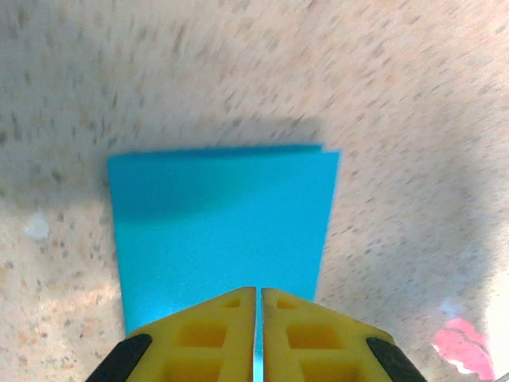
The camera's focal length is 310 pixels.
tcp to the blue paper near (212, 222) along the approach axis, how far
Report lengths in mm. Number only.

45

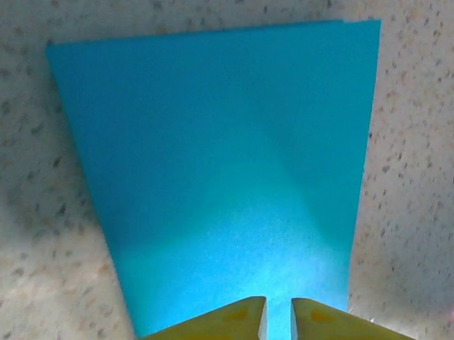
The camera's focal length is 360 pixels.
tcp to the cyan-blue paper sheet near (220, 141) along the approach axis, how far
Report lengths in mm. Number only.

40

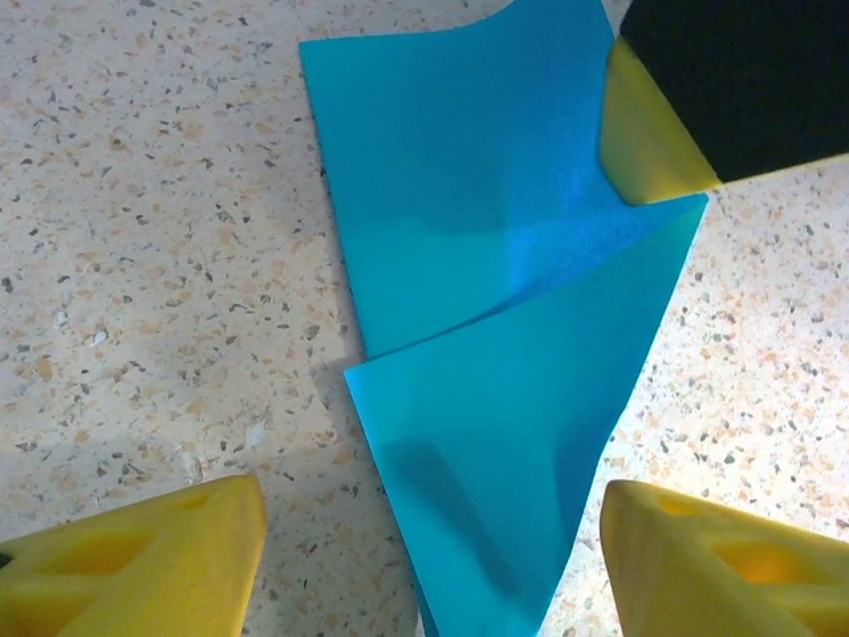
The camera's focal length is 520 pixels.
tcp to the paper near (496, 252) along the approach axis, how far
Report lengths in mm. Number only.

76

